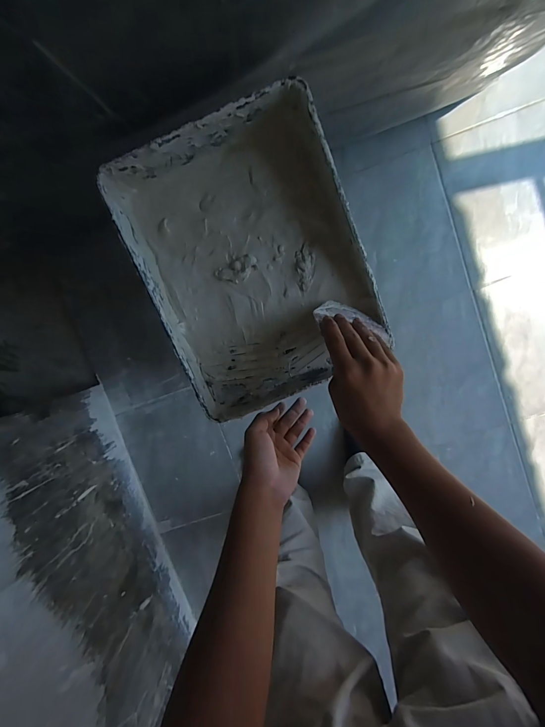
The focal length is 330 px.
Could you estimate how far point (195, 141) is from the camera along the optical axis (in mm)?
411

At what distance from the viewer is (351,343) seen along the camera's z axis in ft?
1.17

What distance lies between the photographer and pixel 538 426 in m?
0.93

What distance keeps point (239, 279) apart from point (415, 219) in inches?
25.29

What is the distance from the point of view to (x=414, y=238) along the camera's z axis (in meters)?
0.87

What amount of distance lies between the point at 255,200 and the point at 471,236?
708mm

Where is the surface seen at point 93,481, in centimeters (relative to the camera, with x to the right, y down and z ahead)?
(-45.1, 29.8, 83.4)

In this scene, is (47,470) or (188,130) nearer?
(188,130)

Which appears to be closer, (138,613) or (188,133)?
(188,133)

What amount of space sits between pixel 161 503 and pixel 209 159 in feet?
3.14

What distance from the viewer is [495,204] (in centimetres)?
85.9

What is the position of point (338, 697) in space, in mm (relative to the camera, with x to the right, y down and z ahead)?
(81, 413, 409)

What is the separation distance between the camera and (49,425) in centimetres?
75.3

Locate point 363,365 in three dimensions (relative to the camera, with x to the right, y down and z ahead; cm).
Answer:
(9.2, 0.2, 33.5)

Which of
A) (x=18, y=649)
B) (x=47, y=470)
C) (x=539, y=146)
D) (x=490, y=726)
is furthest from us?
(x=539, y=146)

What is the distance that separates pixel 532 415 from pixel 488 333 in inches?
10.69

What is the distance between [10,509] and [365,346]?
70.0 centimetres

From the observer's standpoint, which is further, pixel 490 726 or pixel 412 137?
pixel 412 137

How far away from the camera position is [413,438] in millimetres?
334

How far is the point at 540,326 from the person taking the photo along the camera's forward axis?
2.930 feet

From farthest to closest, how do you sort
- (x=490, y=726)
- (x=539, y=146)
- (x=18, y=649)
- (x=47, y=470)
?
(x=539, y=146) > (x=47, y=470) > (x=18, y=649) > (x=490, y=726)

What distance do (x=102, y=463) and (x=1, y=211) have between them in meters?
0.63

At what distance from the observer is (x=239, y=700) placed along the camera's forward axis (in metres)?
0.25
